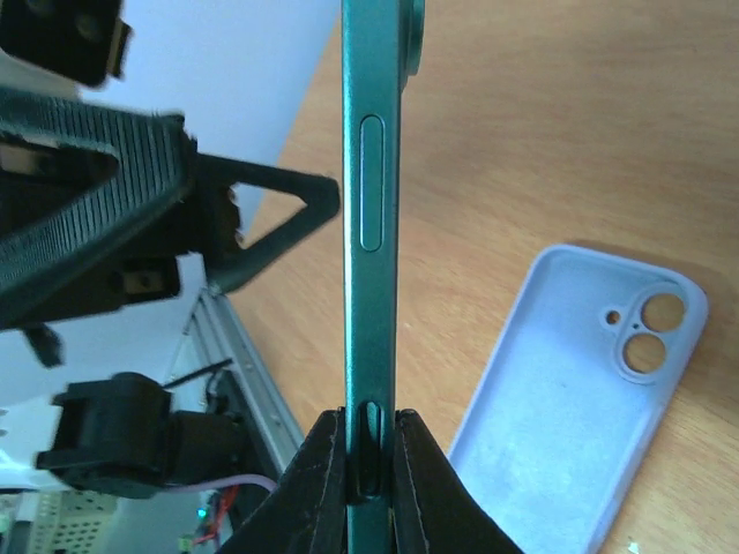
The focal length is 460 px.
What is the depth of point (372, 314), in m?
0.069
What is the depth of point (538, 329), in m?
0.222
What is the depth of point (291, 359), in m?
0.413
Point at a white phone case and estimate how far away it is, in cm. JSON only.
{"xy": [555, 433], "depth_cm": 20.0}
